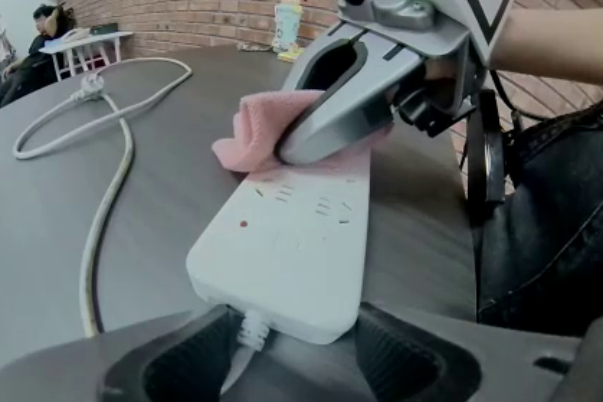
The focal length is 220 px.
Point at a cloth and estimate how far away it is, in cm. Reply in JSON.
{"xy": [254, 140], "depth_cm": 12.5}
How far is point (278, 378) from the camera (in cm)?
8.6
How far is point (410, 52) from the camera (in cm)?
9.8
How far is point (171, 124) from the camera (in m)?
0.232
